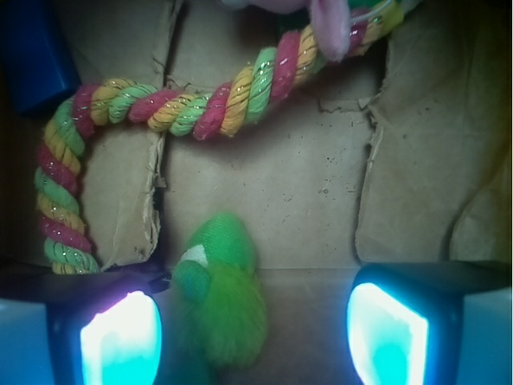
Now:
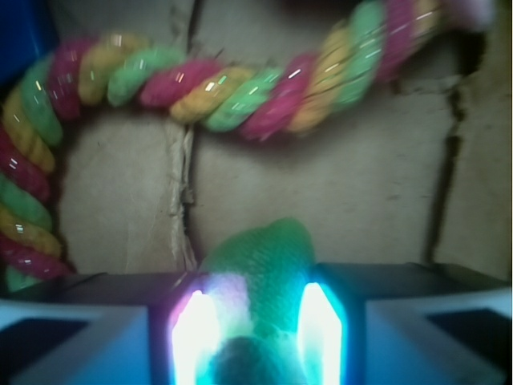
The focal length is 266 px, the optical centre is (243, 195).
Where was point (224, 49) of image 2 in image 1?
[190, 82]
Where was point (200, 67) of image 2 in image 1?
[165, 95]
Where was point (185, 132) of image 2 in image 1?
[159, 138]
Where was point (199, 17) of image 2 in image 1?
[174, 60]
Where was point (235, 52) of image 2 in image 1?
[198, 84]
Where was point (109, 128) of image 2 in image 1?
[110, 135]
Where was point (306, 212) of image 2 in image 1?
[252, 200]
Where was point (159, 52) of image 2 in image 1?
[141, 85]
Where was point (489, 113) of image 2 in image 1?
[405, 124]
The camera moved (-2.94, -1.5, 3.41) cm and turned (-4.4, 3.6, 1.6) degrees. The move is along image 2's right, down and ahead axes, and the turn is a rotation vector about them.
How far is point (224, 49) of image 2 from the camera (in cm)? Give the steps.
Same point in image 1: (190, 82)
Lens distortion: small
With the camera's turn undone = (190, 82) rotated by (4.4, -3.6, -1.6) degrees = (166, 57)
Disparity in x = 166 − 224 = -58 px
Pixels from centre = 166 − 243 = -77 px
Depth = (focal length × move right − pixels from centre × move ahead) / disparity = (266 × (-2.94) − (-77) × 3.41) / (-58) = (-782.04 − (-262.57)) / (-58) = -519.47 / (-58) = 9.0 cm
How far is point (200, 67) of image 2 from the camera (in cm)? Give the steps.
Same point in image 1: (165, 95)
Lens distortion: small
With the camera's turn undone = (165, 95) rotated by (4.4, -3.6, -1.6) degrees = (140, 71)
Disparity in x = 140 − 200 = -60 px
Pixels from centre = 140 − 243 = -103 px
Depth = (focal length × move right − pixels from centre × move ahead) / disparity = (266 × (-2.94) − (-103) × 3.41) / (-60) = (-782.04 − (-351.23)) / (-60) = -430.81 / (-60) = 7.2 cm
